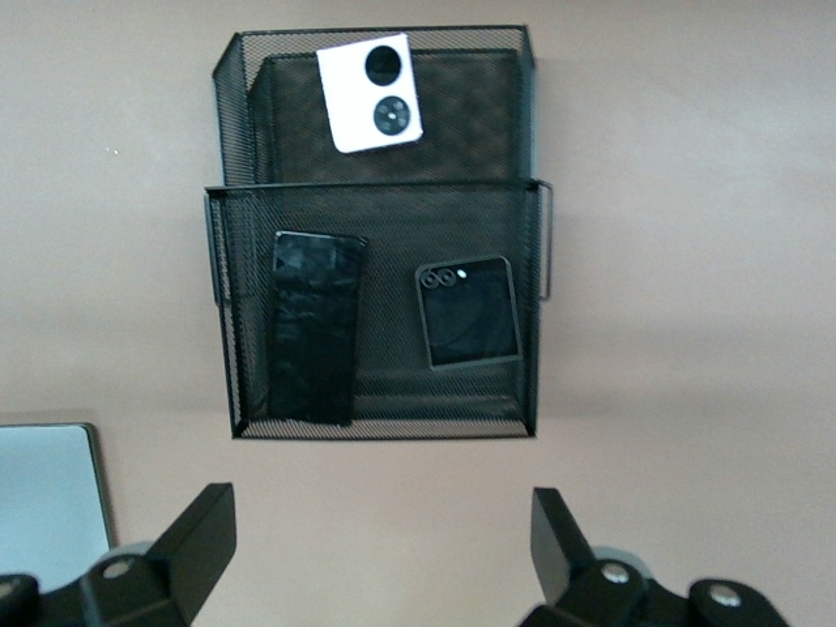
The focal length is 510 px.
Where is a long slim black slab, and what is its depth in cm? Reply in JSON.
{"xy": [316, 328], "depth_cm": 39.7}
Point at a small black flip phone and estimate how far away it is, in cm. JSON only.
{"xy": [469, 312], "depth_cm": 38.9}
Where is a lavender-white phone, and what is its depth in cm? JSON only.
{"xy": [372, 92], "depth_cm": 41.9}
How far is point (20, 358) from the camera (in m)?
0.557
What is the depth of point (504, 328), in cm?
38.9
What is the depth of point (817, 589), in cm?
57.2
